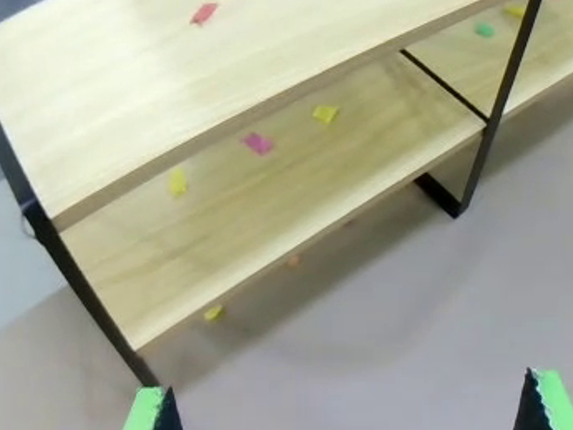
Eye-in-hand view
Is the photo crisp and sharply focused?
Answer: No, it looks rather soft and slightly blurry.
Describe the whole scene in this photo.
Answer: A shelving unit with pale wood-look boards and a dark frame stands on a plain greyish floor. Small colourful scraps are scattered on the boards and on the floor beneath. Two bright green gripper tips show at the bottom edge of the view.
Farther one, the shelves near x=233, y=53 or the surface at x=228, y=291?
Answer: the surface at x=228, y=291
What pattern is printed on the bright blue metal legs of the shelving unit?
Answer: The metal legs are black rather than bright blue, and no printed pattern is visible on them.
